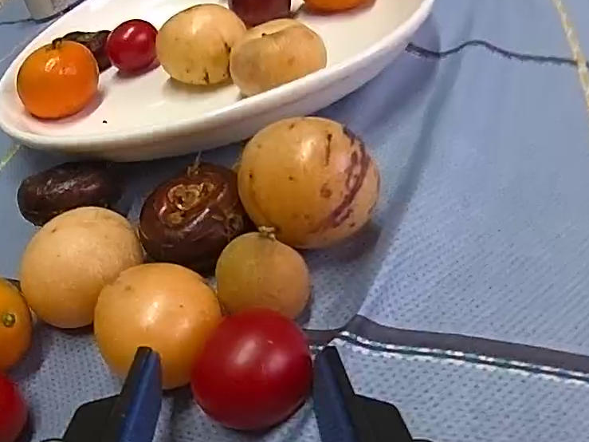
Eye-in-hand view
Q1. What is the camera-frame offset (left/right, up/down, forward/back) of the red tomato @ (253, 372) relative to the pale round fruit @ (89, 246)?
A1. Right by 5.3 cm, then down by 3.0 cm, then back by 4.3 cm

Q2. Is the red tomato @ (253, 372) small enough across to fit between gripper fingers set to 6.3 cm?
A2. Yes

